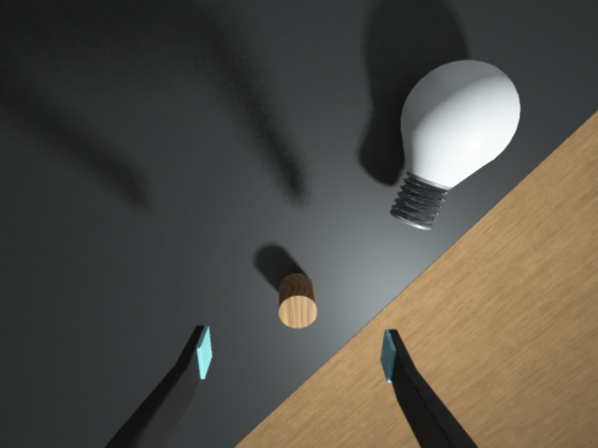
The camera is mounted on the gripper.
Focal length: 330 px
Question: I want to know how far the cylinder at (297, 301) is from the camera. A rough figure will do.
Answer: 21 cm.

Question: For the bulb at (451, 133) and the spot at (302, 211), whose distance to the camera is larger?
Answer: The spot at (302, 211).

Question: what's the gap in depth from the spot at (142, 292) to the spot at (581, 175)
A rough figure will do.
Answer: 95 cm.

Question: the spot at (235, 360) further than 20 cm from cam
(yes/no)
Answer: Yes.

